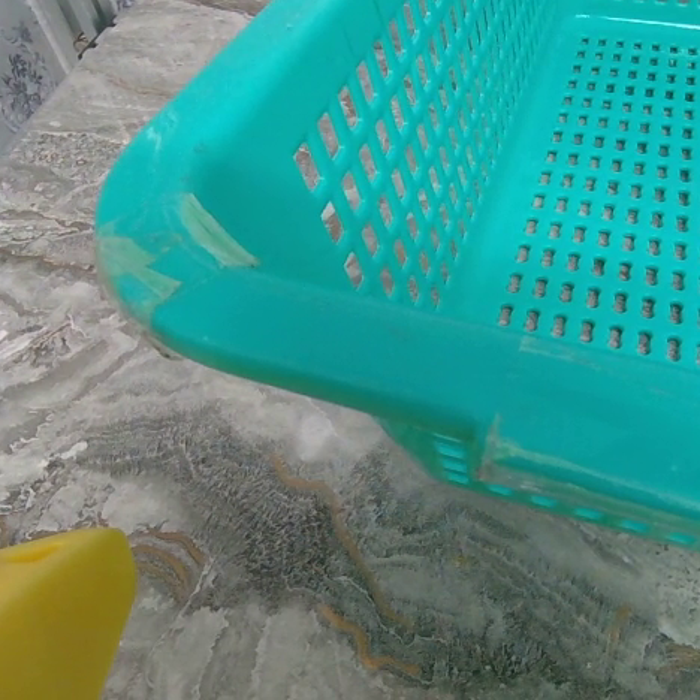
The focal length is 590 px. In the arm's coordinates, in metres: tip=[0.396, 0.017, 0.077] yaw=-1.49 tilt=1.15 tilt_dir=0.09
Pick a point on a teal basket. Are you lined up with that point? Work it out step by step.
Teal basket: at (554, 228)
Going straight down, the gripper lands at: (422, 562)
Error right in the picture ≈ 0.049 m
Error up in the picture ≈ 0.144 m
Picture right, in the arm's axes = (cos(yaw), sin(yaw)) = (cos(-1.49), sin(-1.49)) = (0.081, -0.997)
Picture up, in the arm's axes = (-sin(yaw), cos(yaw)) = (0.997, 0.081)
Move = error right · picture right + error up · picture up = 0.049 · (0.081, -0.997) + 0.144 · (0.997, 0.081) = (0.148, -0.037) m
Goal = tip + move = (0.396, 0.017) + (0.148, -0.037) = (0.544, -0.020) m
Distance to move = √(0.148² + (-0.037)²) = 0.153 m
Lined up (within 0.02 m)? 0.153 ≥ 0.02, so no
